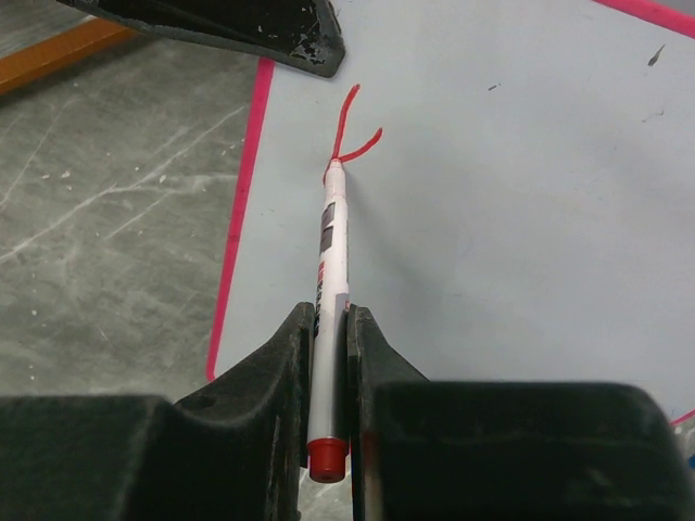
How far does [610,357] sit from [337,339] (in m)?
0.287

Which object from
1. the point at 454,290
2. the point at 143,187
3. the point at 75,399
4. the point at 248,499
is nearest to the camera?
the point at 75,399

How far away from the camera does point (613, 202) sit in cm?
23.2

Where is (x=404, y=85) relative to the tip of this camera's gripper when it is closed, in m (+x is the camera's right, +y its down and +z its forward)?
(0.026, -0.087, 0.036)

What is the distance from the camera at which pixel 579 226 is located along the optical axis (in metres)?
0.242

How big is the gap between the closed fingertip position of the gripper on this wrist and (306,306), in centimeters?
1.0

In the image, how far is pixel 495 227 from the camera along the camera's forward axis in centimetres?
24.1

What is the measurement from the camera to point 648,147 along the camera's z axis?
0.685 feet

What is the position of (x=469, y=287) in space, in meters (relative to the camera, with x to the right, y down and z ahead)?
(0.072, 0.015, 0.275)

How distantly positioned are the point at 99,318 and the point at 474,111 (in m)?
0.296

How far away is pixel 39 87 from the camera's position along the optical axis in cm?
35.5

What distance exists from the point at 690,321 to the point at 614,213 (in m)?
0.135

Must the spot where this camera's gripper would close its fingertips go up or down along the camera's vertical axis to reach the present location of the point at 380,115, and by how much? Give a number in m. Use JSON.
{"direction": "up", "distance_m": 0.078}

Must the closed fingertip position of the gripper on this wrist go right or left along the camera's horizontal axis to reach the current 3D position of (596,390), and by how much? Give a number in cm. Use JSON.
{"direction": "right", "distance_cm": 2.2}

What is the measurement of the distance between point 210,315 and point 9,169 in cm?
17.8

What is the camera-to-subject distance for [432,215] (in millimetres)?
234

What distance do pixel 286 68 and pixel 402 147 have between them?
0.059m

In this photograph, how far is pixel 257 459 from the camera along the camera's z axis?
0.061 m

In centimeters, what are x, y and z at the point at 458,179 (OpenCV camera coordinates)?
(5.2, -3.8, 21.9)

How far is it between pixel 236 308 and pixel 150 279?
11.6 cm

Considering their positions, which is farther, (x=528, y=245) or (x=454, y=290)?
(x=454, y=290)

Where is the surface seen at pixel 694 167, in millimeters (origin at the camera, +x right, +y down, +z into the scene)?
(164, -44, 218)

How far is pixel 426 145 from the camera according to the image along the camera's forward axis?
20.5 centimetres

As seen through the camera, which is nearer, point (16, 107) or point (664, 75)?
point (664, 75)

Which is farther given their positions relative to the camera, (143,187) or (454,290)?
(143,187)

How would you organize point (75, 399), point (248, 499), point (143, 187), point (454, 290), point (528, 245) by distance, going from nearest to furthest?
point (75, 399)
point (248, 499)
point (528, 245)
point (454, 290)
point (143, 187)

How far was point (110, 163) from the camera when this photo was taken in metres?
0.361
